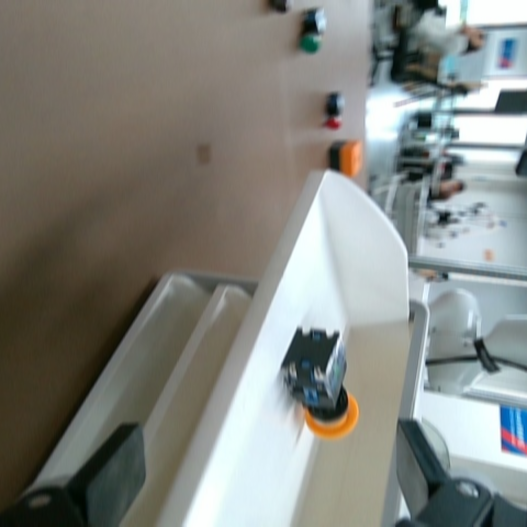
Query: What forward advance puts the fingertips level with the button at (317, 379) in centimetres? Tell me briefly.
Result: About 9 centimetres.
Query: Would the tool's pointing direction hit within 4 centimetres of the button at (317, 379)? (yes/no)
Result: Yes.
